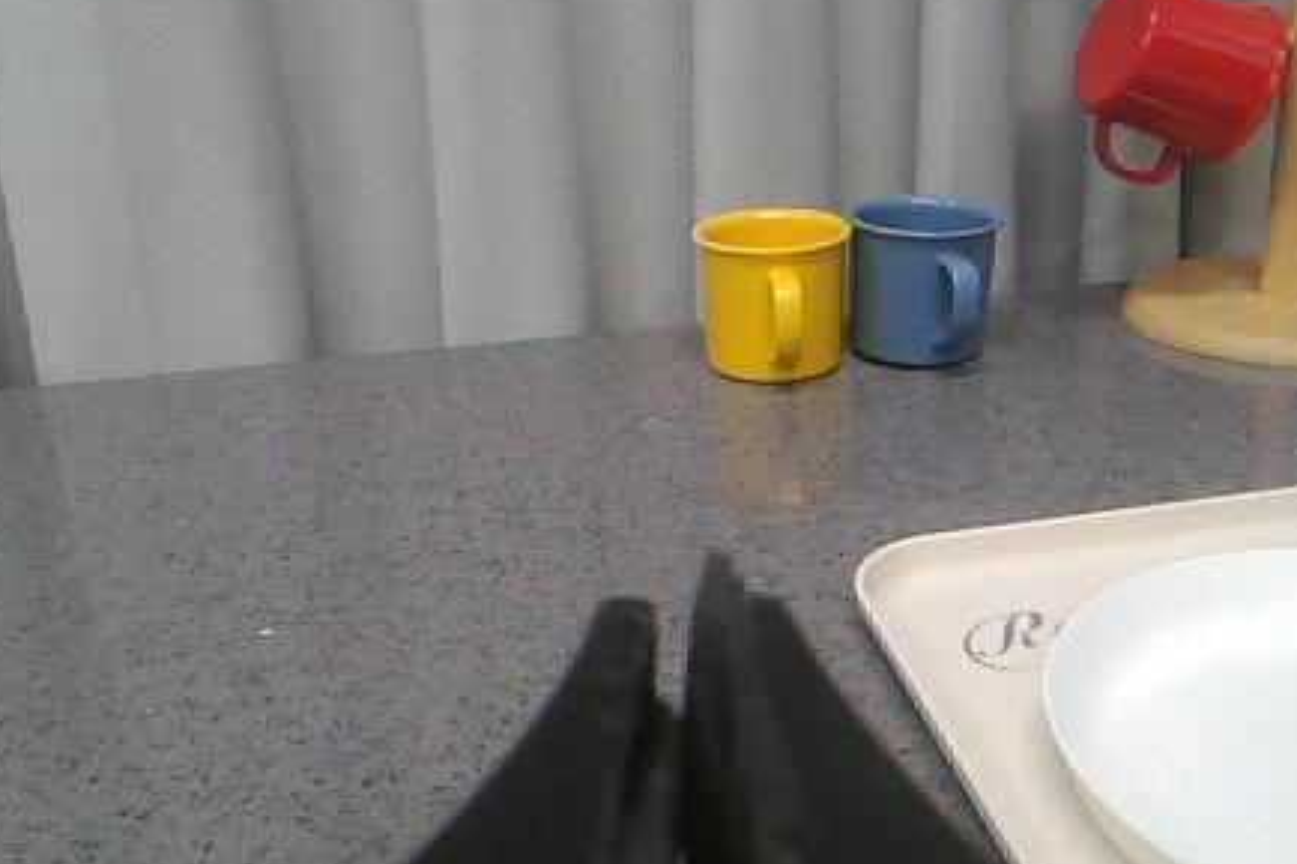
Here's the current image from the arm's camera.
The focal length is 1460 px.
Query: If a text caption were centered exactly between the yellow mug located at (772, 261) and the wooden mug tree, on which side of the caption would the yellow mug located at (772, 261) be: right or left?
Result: left
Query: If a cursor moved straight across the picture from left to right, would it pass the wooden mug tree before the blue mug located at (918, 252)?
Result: no
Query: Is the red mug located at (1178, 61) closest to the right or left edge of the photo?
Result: right
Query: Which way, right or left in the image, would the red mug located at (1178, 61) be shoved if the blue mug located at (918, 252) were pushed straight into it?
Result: right
